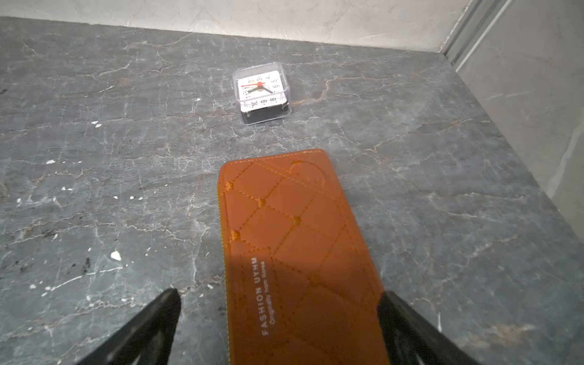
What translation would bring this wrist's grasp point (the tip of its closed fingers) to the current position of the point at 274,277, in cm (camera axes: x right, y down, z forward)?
(-0.6, 0.4, 3.2)

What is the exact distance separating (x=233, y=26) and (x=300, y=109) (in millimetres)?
209

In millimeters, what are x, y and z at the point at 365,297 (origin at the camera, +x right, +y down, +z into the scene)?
(50, 65, 124)

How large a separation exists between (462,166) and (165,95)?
35.3cm

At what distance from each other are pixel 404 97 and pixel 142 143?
0.329 meters

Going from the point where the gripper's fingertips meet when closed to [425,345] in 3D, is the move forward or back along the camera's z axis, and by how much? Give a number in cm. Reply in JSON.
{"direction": "back", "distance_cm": 3.1}

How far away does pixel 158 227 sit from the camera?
16.9cm

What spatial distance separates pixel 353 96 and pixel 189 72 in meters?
0.226

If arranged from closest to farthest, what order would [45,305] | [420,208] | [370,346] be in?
1. [370,346]
2. [45,305]
3. [420,208]

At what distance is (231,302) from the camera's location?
123 millimetres

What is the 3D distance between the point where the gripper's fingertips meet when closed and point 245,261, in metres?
0.045

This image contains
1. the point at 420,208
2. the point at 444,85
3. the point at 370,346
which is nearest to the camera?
the point at 370,346

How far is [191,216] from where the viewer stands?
6.93 inches

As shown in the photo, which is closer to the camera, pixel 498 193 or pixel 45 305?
pixel 45 305

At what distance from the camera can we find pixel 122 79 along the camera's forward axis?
0.872 feet

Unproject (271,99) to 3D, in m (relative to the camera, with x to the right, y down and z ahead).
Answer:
(-0.012, -0.085, 0.225)

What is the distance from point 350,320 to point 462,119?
0.941ft

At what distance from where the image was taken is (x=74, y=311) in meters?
0.136

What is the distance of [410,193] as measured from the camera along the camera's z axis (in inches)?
7.83

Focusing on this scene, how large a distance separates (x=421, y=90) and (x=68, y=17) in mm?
567

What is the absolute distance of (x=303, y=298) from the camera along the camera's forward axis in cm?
12.2

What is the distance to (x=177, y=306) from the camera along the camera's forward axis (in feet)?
0.296

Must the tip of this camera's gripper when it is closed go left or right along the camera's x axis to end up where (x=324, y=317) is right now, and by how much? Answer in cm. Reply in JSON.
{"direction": "right", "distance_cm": 2.3}

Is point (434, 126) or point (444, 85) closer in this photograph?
point (434, 126)

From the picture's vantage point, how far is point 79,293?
0.142 m

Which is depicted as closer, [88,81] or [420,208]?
[420,208]

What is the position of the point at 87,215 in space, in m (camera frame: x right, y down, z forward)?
(-0.162, 0.025, 0.170)
